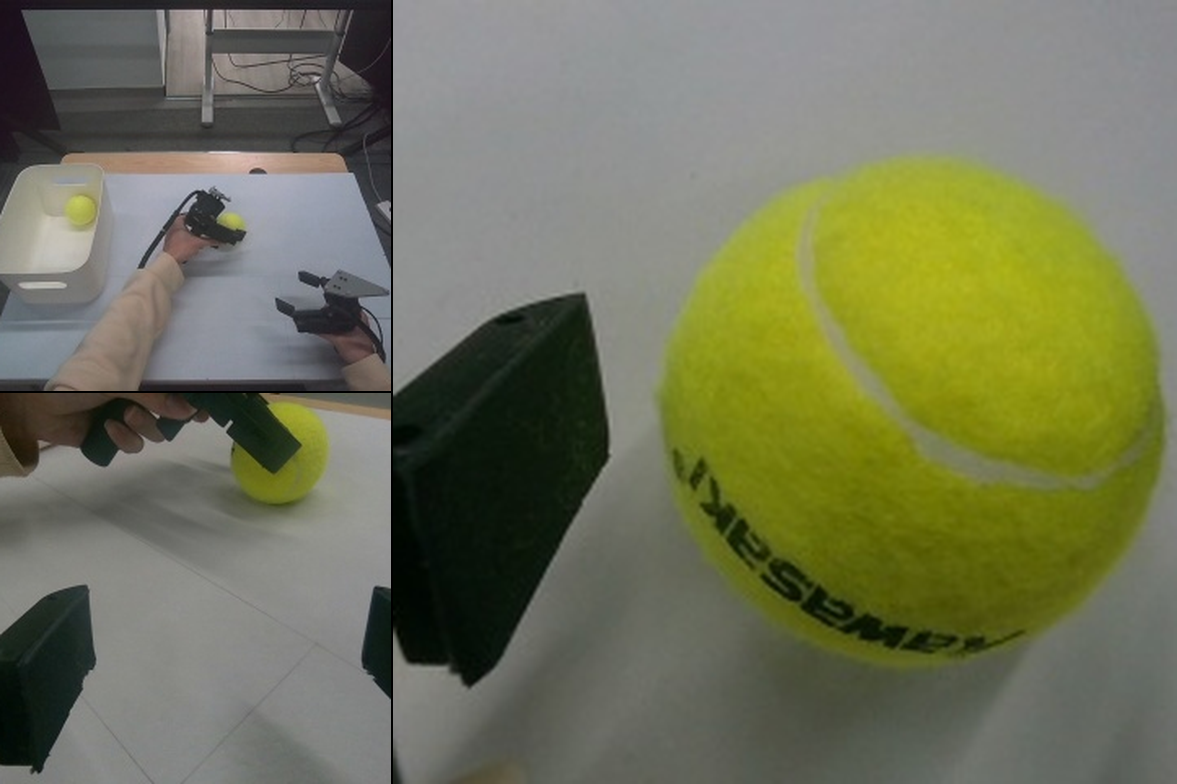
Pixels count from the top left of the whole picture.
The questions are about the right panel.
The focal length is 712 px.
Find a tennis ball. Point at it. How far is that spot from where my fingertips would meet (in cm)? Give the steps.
Where the fingertips would meet: pixel (890, 361), depth ≈ 10.8 cm
Tennis ball: pixel (910, 406), depth ≈ 6.8 cm
Forward = object depth - fingertip depth = 6.8 - 10.8 = -4.0 cm
Right of the fingertips ≈ 0.0 cm
Down from the fingertips ≈ 0.6 cm
Straight-line distance = sqrt(forward^2 + right^2 + down^2) = sqrt((-4.0)^2 + 0.0^2 + 0.6^2) = 4.0 cm
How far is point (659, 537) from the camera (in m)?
0.119
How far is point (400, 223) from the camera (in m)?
0.131
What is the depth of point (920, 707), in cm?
11.6
